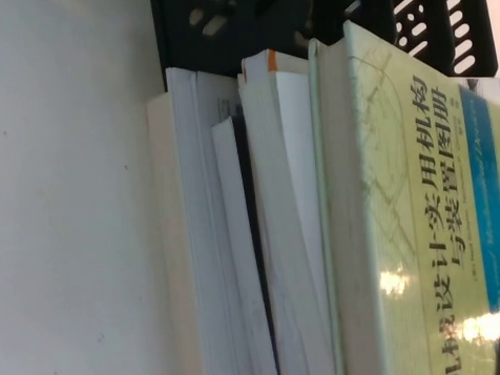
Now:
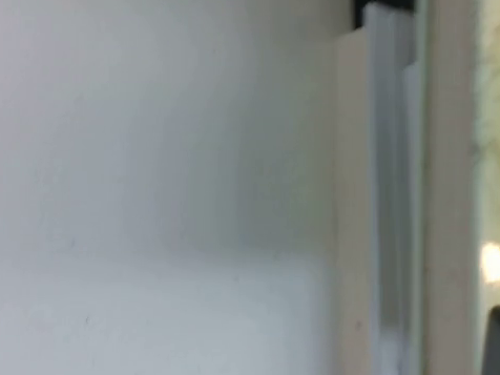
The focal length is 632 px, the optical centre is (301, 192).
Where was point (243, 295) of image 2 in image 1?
out of view
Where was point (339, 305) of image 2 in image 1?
[188, 369]
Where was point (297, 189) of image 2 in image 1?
[127, 258]
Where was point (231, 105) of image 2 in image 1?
[41, 183]
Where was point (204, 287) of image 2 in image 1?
out of view
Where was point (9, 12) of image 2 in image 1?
out of view
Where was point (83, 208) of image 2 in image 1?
out of view
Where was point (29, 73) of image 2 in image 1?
out of view
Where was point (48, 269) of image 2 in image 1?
out of view
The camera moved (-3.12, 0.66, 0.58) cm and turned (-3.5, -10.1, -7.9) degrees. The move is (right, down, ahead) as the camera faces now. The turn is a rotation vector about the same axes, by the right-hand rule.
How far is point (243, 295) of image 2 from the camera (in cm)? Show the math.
Match in image 1: out of view, so can't triangulate
Depth ≈ 30.8 cm
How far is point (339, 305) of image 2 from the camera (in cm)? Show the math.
Match in image 1: (188, 369)
Lens distortion: small
Corrected for the turn = (188, 369) rotated by (3.5, 10.1, 7.9) degrees = (281, 316)
Disparity in x = 281 - 339 = -58 px
Pixels from centre = 281 - 301 = -20 px
Depth = (focal length × move right - pixels from centre × move ahead) / disparity = (632 × (-3.12) - (-20) × 0.58) / (-58) = (-1971.84 - (-11.6)) / (-58) = -1960.24 / (-58) = 33.8 cm
